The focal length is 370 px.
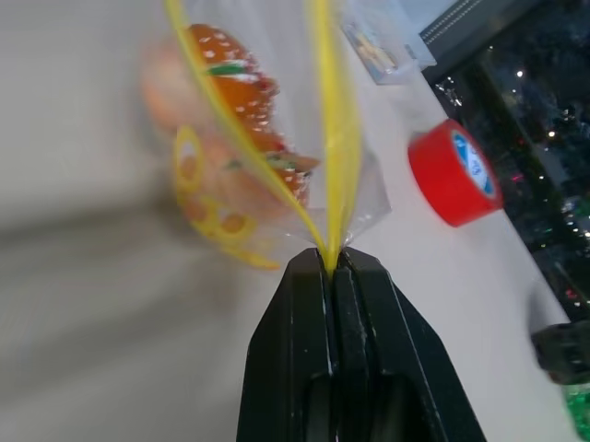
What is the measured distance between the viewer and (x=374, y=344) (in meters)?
0.061

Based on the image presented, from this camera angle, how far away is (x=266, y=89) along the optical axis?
0.500 feet

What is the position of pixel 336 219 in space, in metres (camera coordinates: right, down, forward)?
(0.011, -0.001, 0.088)

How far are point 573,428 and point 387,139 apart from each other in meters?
0.357

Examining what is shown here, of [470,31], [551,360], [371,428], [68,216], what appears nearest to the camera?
[371,428]

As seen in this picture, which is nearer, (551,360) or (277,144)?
(277,144)

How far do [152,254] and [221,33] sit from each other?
95 mm

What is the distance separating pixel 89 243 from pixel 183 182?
0.129 feet

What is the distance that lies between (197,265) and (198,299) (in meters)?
0.015

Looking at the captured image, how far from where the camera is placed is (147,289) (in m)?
0.135

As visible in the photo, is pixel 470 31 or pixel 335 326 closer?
pixel 335 326

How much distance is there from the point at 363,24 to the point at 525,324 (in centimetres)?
40.0

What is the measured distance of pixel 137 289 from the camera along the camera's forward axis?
13.2cm

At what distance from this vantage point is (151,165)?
0.160m

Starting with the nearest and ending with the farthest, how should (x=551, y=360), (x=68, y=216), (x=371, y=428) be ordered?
(x=371, y=428) → (x=68, y=216) → (x=551, y=360)

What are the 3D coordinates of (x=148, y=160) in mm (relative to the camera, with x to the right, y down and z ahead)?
(-63, -27, 160)

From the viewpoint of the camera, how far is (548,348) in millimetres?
383

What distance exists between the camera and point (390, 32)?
1.495ft

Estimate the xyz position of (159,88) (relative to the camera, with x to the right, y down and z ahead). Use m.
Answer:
(-0.051, -0.052, 0.140)

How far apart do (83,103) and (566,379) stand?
48.2 cm

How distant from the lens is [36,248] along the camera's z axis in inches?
4.58

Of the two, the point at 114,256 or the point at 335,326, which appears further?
the point at 114,256

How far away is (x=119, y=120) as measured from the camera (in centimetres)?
15.9
